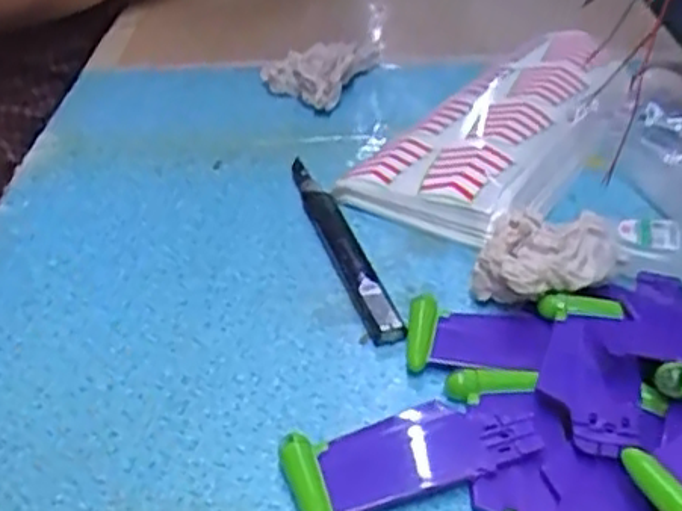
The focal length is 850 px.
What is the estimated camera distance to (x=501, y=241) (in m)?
0.377

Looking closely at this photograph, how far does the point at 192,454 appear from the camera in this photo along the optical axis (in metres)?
0.320

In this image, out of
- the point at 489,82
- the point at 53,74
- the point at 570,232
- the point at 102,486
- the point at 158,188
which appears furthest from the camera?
the point at 53,74

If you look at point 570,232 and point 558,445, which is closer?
point 558,445

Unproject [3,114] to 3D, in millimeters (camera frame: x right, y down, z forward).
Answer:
(-280, -117, 706)

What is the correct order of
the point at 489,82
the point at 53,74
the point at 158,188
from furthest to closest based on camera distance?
the point at 53,74 → the point at 489,82 → the point at 158,188

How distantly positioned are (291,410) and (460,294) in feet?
0.332

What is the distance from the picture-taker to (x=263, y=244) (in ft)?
1.396

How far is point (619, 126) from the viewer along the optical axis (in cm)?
48.7

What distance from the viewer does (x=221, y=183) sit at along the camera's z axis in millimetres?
473

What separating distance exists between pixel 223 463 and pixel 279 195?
17.6 cm

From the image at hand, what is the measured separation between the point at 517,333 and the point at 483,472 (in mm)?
86

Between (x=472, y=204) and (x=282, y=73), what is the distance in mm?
199

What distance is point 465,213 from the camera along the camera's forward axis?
41.8 cm

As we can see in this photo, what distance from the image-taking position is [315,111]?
532 mm

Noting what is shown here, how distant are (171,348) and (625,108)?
298 mm

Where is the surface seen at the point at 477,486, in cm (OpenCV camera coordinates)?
(4.8, 8.1, 29.8)

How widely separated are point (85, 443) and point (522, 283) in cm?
19.0

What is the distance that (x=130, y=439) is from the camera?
327mm

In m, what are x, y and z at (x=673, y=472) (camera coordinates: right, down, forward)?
(0.111, 0.072, 0.281)

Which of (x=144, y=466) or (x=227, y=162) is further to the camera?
(x=227, y=162)

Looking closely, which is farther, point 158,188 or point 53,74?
point 53,74

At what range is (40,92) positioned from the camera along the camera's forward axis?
70.4 cm
